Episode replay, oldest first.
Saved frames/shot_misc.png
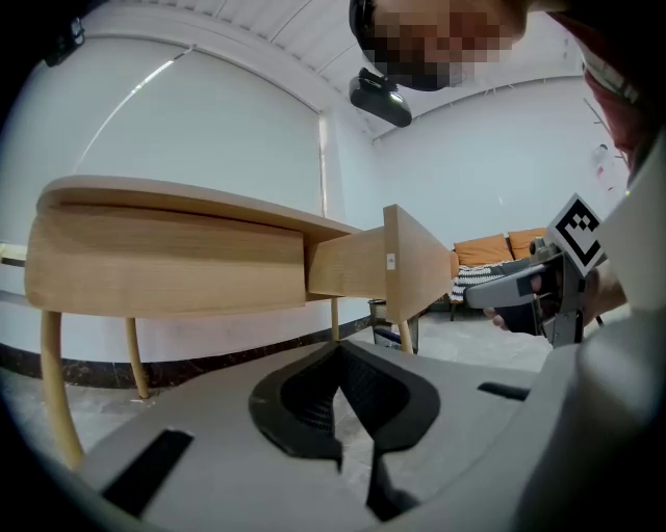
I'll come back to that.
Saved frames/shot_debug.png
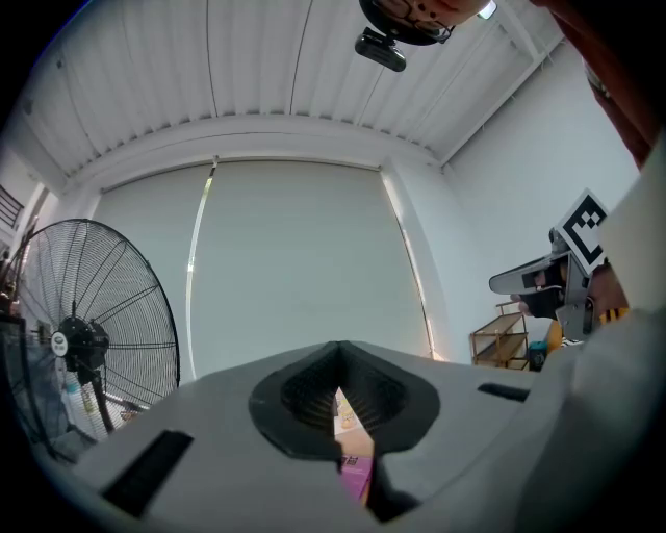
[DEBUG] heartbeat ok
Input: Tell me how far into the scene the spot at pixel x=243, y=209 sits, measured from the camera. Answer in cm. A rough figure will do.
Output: Roughly 106 centimetres.
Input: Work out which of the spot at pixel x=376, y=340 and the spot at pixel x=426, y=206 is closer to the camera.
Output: The spot at pixel x=376, y=340, it seems.
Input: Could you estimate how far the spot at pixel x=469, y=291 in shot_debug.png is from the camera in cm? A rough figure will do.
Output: Roughly 117 centimetres.
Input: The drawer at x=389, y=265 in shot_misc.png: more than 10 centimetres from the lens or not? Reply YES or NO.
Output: YES
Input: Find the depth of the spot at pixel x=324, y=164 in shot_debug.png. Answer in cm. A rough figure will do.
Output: Close to 146 centimetres.
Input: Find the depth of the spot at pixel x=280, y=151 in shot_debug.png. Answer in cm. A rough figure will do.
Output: 129 centimetres from the camera.
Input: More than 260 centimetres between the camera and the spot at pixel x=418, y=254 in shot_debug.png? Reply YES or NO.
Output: NO
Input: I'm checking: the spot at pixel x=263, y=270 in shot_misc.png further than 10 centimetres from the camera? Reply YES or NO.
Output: YES
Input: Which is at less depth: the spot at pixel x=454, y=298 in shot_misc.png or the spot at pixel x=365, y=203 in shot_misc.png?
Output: Going with the spot at pixel x=454, y=298 in shot_misc.png.
